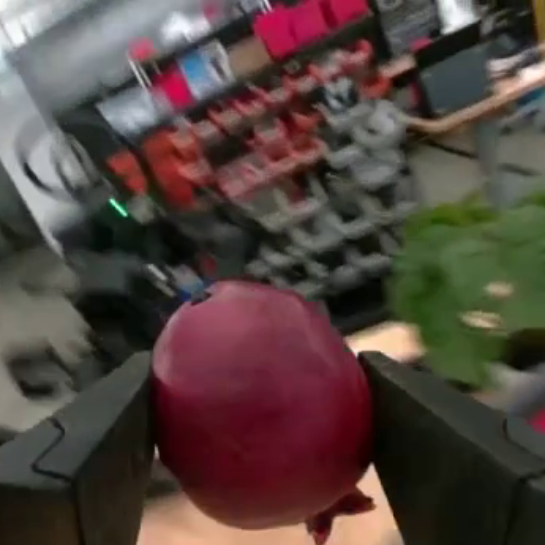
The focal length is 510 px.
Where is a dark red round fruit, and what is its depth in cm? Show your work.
Location: (263, 400)
Endpoints: (258, 284), (265, 528)
Span in the image = sqrt((265 - 258)^2 + (528 - 284)^2) = 244 px
Real span ≈ 4.5 cm
Distance from the camera = focal length * real span / span in the image = 510 * 4.5 / 244 = 9.4 cm
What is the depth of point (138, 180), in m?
2.532
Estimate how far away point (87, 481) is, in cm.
6.2
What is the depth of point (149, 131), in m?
2.409
